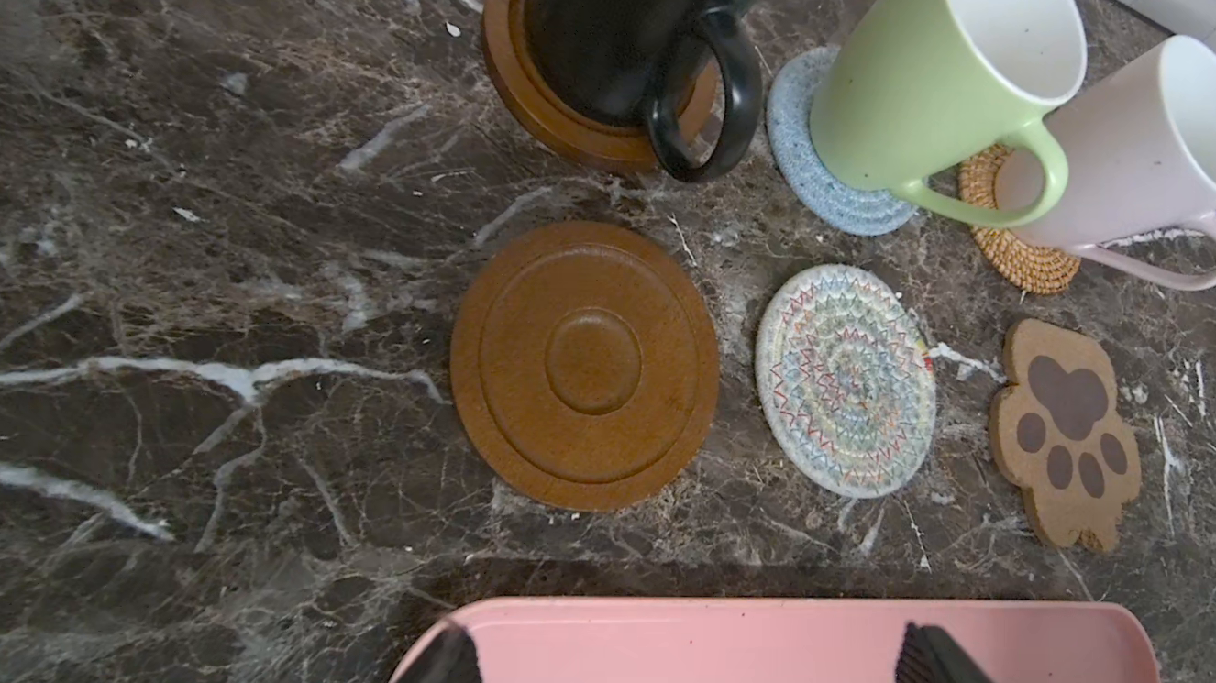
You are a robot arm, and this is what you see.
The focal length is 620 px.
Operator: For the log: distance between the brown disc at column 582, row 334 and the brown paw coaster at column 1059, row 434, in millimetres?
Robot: 280 millimetres.
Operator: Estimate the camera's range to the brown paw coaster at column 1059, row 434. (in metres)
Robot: 0.352 metres.
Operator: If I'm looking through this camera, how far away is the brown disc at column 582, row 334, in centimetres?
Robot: 24.9 centimetres.
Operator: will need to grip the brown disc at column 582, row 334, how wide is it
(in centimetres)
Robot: 10.7 centimetres.
